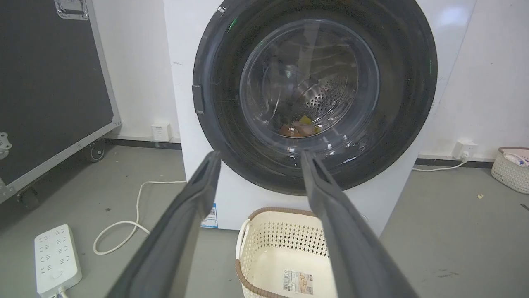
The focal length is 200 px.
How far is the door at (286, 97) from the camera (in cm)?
40.8
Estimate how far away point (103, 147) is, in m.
1.099
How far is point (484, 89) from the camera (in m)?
0.932
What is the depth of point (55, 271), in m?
0.520
